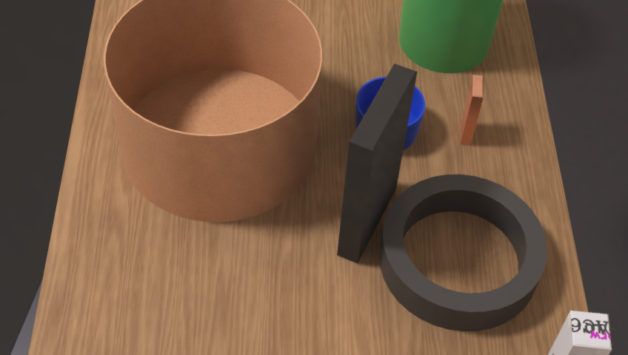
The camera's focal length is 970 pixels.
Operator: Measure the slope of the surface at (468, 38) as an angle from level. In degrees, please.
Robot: 89
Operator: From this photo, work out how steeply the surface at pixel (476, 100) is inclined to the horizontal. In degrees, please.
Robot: 88
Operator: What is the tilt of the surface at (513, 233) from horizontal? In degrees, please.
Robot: 90
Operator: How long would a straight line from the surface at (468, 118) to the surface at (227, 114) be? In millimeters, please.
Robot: 166
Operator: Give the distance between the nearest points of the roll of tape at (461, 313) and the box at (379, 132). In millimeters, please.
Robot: 6
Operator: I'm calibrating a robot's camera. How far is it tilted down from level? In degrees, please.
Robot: 53
